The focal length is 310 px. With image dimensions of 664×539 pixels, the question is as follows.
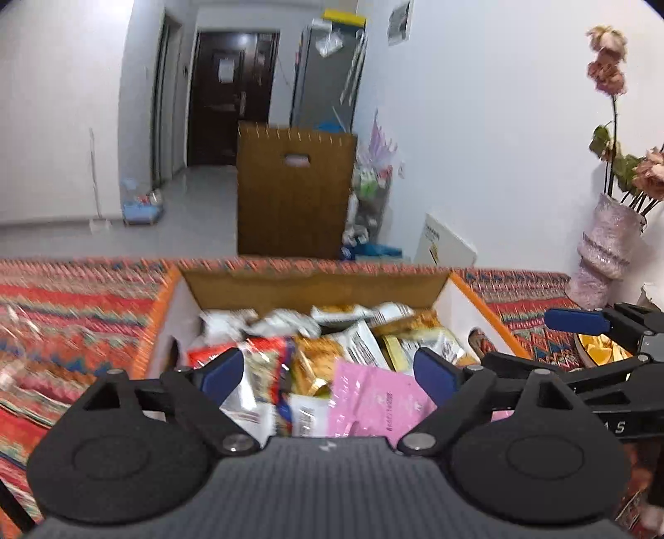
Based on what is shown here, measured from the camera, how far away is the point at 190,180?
3.453 m

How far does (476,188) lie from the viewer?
3.536ft

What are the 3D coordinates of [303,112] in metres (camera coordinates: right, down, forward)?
(-0.231, -1.457, 2.492)

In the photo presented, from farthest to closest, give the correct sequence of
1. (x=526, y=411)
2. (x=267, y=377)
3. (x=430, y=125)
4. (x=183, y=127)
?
1. (x=183, y=127)
2. (x=430, y=125)
3. (x=267, y=377)
4. (x=526, y=411)

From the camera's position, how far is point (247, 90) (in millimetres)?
3675

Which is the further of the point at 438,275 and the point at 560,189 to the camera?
the point at 560,189

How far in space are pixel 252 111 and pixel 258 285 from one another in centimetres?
436.3

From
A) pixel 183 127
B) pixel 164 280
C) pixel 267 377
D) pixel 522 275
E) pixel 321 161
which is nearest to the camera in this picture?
pixel 267 377

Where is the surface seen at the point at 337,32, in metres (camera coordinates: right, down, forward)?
(0.068, -2.157, 2.127)

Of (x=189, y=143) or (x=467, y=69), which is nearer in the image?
(x=467, y=69)

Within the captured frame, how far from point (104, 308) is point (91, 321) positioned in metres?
0.029

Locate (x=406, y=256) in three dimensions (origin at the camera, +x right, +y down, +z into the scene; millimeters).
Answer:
(415, -108, 1652)

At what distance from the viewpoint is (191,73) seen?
3.319 m

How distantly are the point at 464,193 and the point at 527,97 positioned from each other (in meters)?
0.496

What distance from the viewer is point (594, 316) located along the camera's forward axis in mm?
169

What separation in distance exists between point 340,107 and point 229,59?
2.254m

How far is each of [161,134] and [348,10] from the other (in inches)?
99.11

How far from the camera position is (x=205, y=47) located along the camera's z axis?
316.3 centimetres

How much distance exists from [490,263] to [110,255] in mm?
2245

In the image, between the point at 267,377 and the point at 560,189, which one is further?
the point at 560,189

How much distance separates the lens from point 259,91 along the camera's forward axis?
3.724 metres

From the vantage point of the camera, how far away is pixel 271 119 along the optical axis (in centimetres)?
398.4

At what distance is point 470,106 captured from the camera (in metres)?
1.058
